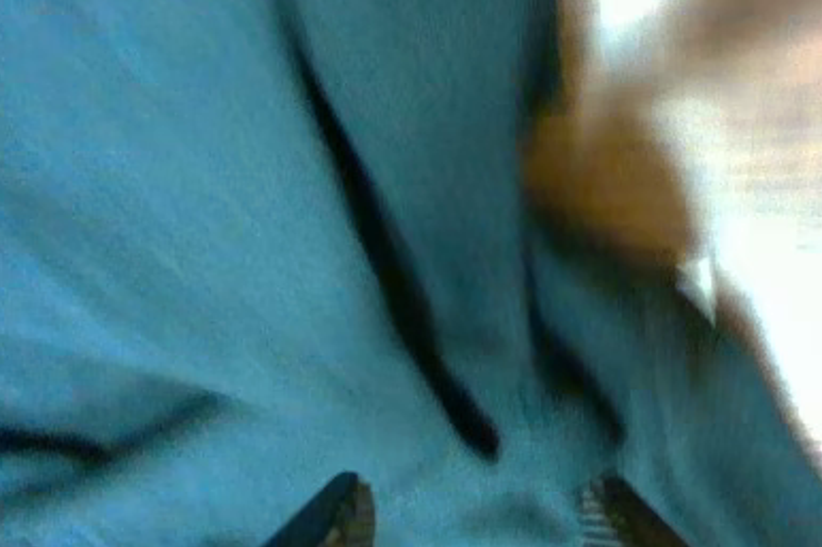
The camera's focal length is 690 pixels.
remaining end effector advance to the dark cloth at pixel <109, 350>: 0.085 metres.
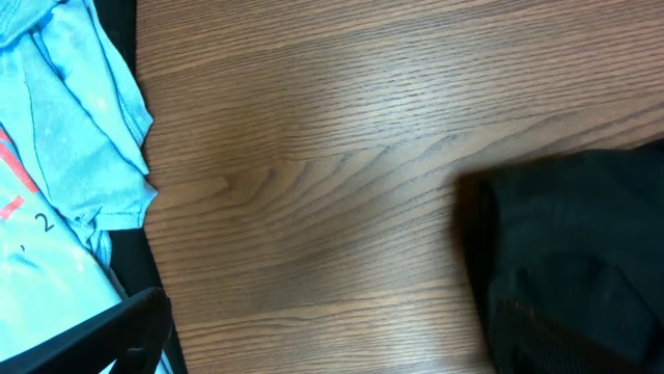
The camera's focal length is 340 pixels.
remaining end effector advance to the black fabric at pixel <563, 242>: 0.155 metres.
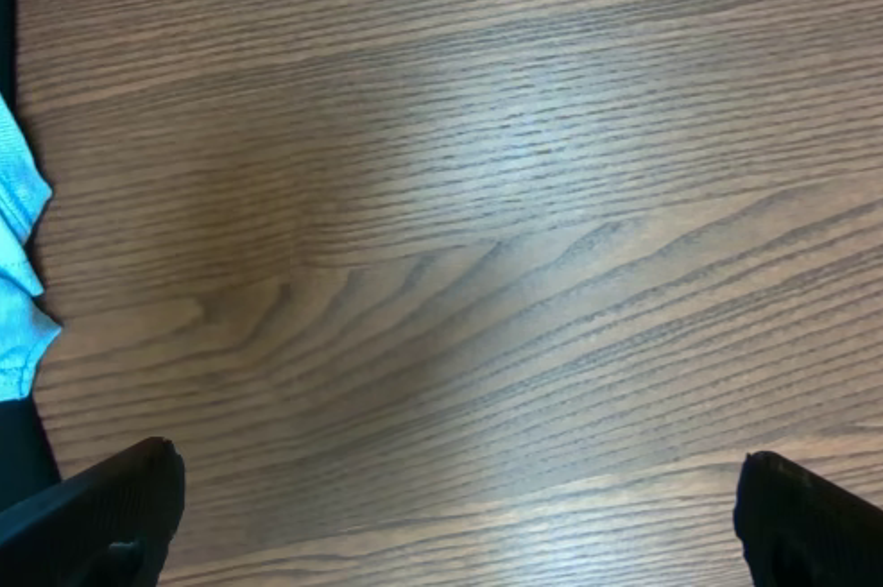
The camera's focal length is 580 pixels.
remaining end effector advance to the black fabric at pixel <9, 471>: 0.112 metres.
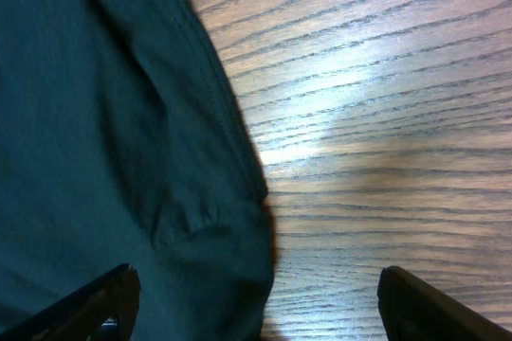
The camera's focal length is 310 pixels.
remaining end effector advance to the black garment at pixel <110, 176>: 0.086 metres.
